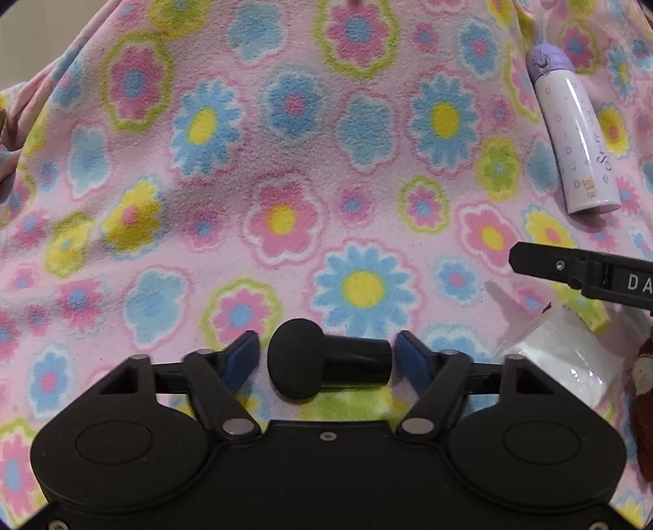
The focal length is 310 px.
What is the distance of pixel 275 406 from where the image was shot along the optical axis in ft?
0.44

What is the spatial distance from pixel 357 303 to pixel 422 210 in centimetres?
9.9

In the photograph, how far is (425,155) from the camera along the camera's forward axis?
0.22 meters

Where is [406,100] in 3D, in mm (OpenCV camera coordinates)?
(58, -127, 203)

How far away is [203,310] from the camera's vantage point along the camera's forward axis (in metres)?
0.17

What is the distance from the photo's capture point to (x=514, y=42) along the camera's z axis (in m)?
0.19

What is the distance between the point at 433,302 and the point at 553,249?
7.9 centimetres

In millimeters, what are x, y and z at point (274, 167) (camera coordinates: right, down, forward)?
(-39, -70, 206)

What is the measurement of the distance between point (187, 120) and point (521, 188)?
11.26 inches

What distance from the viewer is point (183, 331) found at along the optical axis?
16.1 centimetres

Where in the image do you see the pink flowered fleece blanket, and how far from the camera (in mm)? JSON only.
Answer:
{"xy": [286, 122], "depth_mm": 196}

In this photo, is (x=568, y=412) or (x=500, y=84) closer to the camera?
(x=568, y=412)

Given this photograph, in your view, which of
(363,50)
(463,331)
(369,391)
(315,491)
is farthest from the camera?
(363,50)

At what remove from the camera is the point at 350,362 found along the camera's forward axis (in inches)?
4.88

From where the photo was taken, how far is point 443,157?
222 millimetres

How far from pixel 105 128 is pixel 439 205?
0.28 meters

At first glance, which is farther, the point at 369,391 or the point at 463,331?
the point at 463,331

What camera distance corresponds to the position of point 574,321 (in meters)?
0.13

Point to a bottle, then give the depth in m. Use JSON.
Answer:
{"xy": [571, 135], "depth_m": 0.198}
